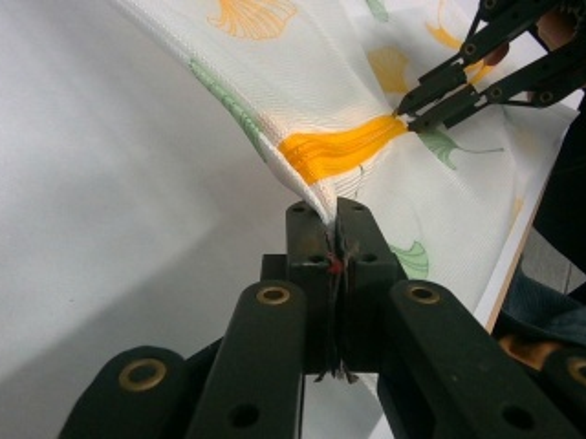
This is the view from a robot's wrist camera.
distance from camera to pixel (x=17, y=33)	14.0cm
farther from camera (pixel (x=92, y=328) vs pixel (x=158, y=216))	pixel (x=158, y=216)
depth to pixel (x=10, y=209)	11.4cm
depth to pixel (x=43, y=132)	13.0cm
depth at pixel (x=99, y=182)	13.2cm
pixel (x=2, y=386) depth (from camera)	9.5cm
